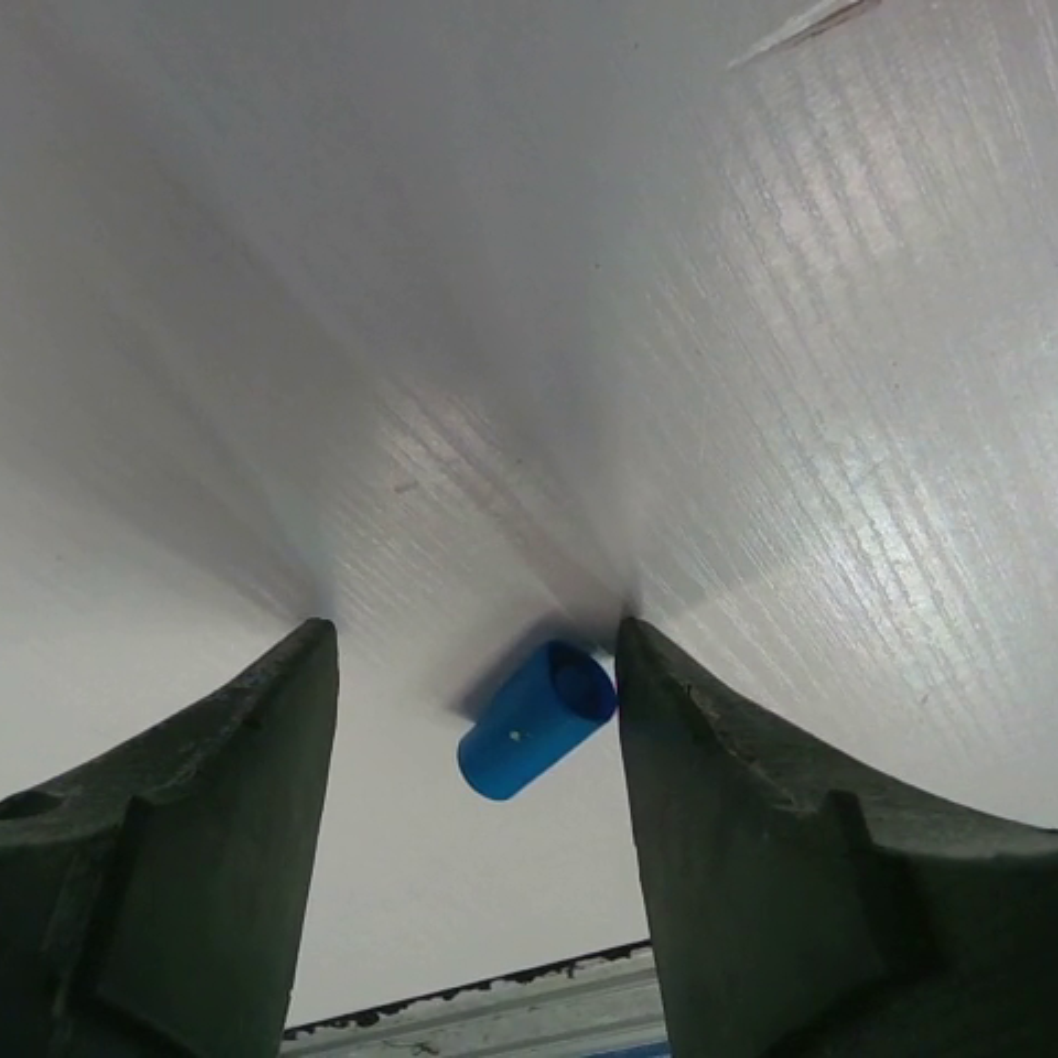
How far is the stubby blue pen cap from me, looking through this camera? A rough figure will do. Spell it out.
Fifteen centimetres
